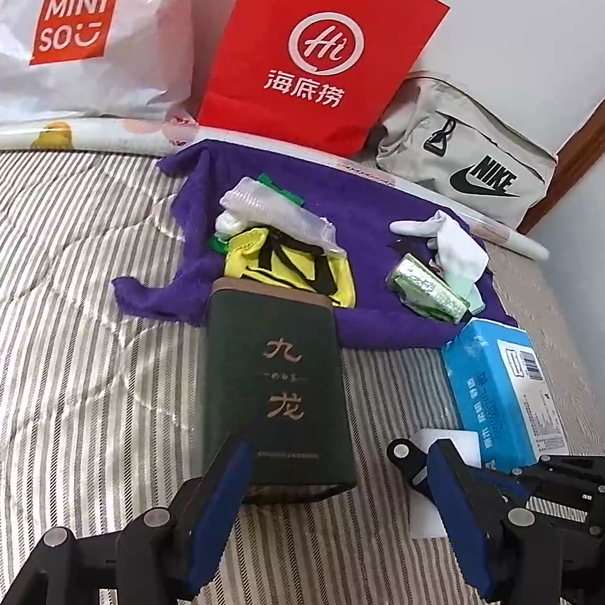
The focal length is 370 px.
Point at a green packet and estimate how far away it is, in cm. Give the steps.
Position in the image: (428, 290)
Edge pixels: (395, 267), (458, 323)
Apparent size = √((458 − 395)² + (323 − 267)²) = 84 px
Physical size ≈ 7.6 cm
Distance = focal length × physical size / apparent size = 370 × 7.6 / 84 = 33.5 cm
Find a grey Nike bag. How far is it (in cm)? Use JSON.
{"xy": [470, 165], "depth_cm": 46.1}
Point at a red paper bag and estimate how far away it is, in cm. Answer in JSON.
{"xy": [321, 58], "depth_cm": 31.9}
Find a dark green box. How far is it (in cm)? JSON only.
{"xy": [279, 397], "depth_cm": 18.1}
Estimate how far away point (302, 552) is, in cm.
20.3
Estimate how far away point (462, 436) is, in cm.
26.9
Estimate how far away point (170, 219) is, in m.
0.286
